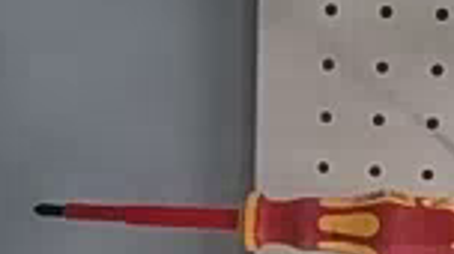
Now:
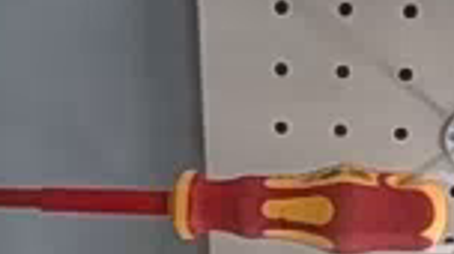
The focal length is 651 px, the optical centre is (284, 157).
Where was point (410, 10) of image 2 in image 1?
[437, 69]
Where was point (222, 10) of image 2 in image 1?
[278, 66]
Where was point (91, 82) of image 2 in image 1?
[154, 127]
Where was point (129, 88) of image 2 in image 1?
[188, 133]
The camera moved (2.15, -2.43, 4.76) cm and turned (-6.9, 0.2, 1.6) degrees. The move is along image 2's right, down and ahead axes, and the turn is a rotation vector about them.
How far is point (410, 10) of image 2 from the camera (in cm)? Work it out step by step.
Match in image 1: (437, 69)
Lens distortion: small
Corrected for the turn = (437, 69) rotated by (6.9, -0.2, -1.6) degrees = (435, -17)
Parallax in y = -17 - 10 = -27 px
Pixels from centre = -17 - 157 = -174 px
Depth = (focal length * move down - pixels from centre * move ahead) / parallax = (651 * (-2.43) - (-174) * 4.76) / (-27) = (-1581.93 - (-828.24)) / (-27) = -753.69 / (-27) = 27.9 cm
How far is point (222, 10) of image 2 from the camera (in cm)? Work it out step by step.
Match in image 1: (278, 66)
Lens distortion: small
Corrected for the turn = (278, 66) rotated by (6.9, -0.2, -1.6) degrees = (272, -15)
Parallax in x = 272 - 222 = 50 px
Pixels from centre = 272 - 284 = -12 px
Depth = (focal length * move right - pixels from centre * move ahead) / parallax = (651 * 2.15 - (-12) * 4.76) / 50 = (1399.65 - (-57.12)) / 50 = 1456.77 / 50 = 29.1 cm
